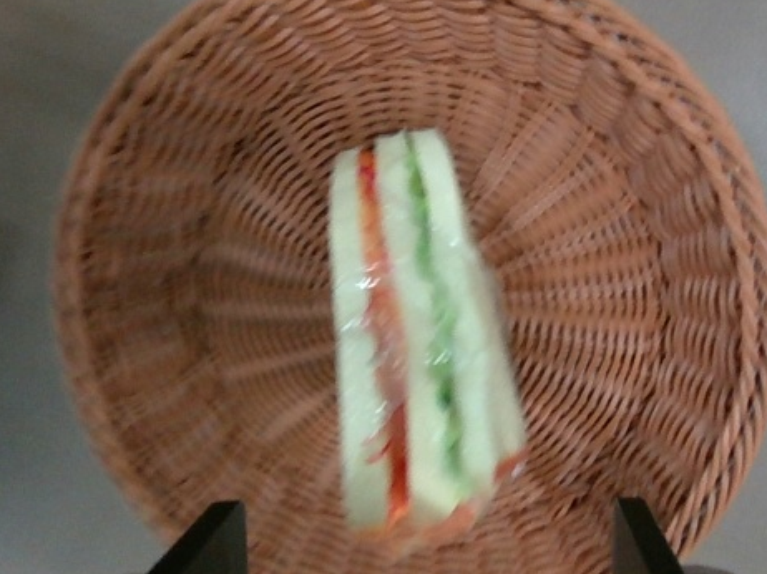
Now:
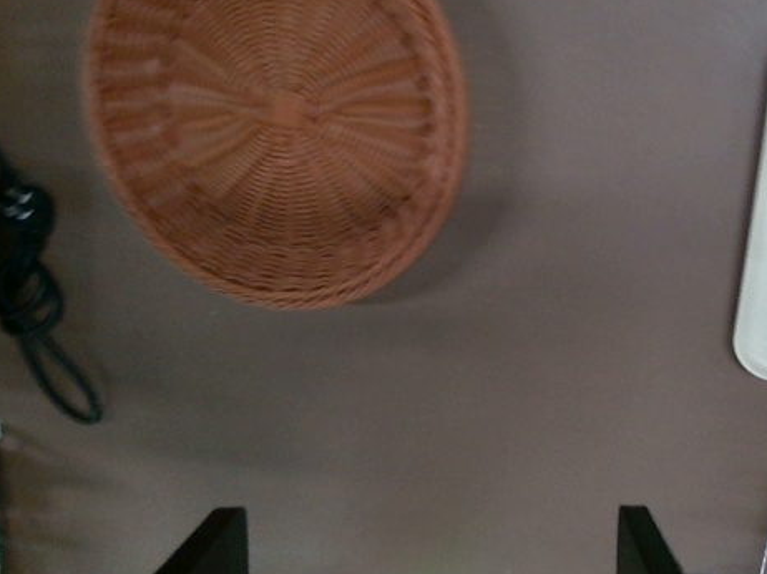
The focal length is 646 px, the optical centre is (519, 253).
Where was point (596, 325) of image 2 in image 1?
out of view
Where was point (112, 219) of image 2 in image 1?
[27, 320]
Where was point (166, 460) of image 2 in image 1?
out of view
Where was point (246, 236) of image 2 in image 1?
[254, 454]
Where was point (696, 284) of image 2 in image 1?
out of view
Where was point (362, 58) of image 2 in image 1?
[577, 282]
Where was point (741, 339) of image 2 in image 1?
out of view
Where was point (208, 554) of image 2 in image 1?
on the gripper
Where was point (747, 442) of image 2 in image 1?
out of view
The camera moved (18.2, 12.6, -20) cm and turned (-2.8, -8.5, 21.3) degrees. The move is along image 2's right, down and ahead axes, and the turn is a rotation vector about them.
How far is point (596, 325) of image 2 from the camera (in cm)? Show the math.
Match in image 1: out of view, so can't triangulate
Depth by eye: about 51.8 cm
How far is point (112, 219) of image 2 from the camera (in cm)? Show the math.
Match in image 1: (27, 320)
Lens distortion: small
Corrected for the turn = (27, 320) rotated by (2.8, 8.5, -21.3) degrees = (211, 425)
Shift in y = 425 - 219 = 206 px
Pixels from centre = 425 - 253 = 172 px
Depth = (focal length * move down - pixels from centre * move ahead) / shift = (646 * 12.6 - 172 * (-20)) / 206 = (8139.6 - (-3440)) / 206 = 11579.6 / 206 = 56.2 cm
